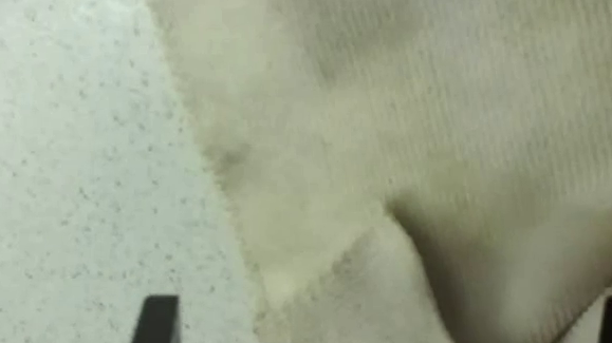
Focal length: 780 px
Q: What distance is the spot at (335,208) from the camera at?
A: 21.8 cm
Q: Next, the distance between the spot at (413,319) and the towel near (401,52).
A: 6.8 cm
Q: Could you estimate how far the towel near (401,52) is from the camera?
A: 19.7 cm
Q: From where this photo was taken, how far away is the spot at (413,319)?
A: 20.2 cm
Q: Can you tell how far the spot at (560,281) is from the camera?
A: 19.5 cm
Q: How far is the spot at (104,94) from where the picture was taken?
A: 24.5 cm
